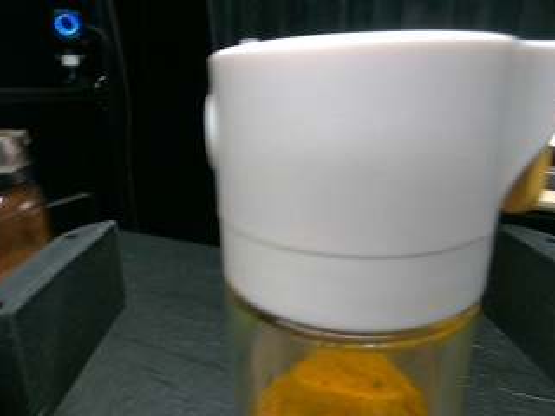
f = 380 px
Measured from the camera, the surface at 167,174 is 1255 mm away.
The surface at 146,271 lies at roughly 250 mm from the camera.
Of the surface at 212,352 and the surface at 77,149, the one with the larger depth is the surface at 77,149.
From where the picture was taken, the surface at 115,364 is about 167 mm away.
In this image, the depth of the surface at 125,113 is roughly 1166 mm.
